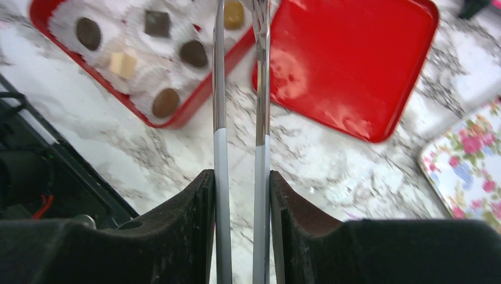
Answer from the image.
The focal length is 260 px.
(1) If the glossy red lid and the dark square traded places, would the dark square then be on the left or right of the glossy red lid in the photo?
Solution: Right.
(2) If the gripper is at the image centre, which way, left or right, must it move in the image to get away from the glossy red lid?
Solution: Left.
